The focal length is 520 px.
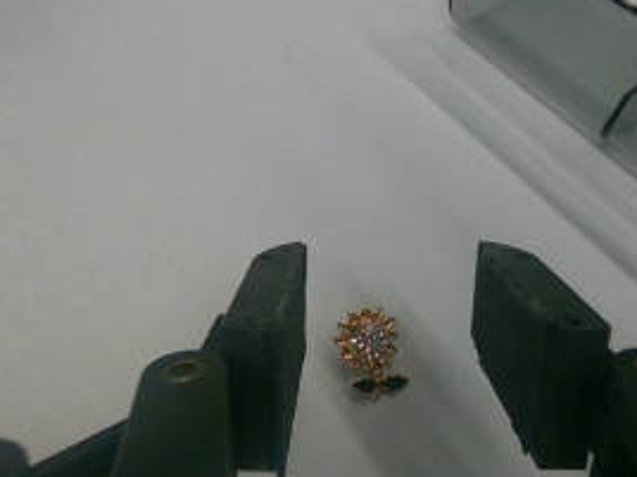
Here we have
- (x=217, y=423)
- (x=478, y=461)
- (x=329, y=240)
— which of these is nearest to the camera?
(x=217, y=423)

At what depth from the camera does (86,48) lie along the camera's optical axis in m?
0.182

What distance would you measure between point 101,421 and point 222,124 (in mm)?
89

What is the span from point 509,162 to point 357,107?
0.048m

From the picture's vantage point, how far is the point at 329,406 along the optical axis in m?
0.120

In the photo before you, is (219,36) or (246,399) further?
(219,36)

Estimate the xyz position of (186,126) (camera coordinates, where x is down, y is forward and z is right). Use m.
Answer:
(-0.034, 0.162, -0.040)

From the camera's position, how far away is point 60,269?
144mm

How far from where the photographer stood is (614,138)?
0.138 m

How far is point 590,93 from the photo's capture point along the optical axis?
14.9 cm

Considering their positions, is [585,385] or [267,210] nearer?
[585,385]

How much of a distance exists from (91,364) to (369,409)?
70 mm

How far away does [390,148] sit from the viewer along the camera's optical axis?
15.1 cm

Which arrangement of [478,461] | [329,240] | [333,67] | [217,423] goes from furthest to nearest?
[333,67] → [329,240] → [478,461] → [217,423]

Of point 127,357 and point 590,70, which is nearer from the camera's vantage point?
point 127,357

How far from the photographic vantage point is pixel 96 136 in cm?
16.3

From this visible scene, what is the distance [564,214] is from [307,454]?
0.090m

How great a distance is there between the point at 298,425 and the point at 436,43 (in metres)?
0.125

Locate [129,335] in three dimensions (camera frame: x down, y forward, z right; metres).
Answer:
(0.025, 0.133, -0.048)

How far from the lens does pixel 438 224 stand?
0.138 m

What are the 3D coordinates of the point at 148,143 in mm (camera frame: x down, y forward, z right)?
(-29, 160, -51)

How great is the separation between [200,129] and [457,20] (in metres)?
0.086

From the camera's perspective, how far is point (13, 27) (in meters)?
0.190
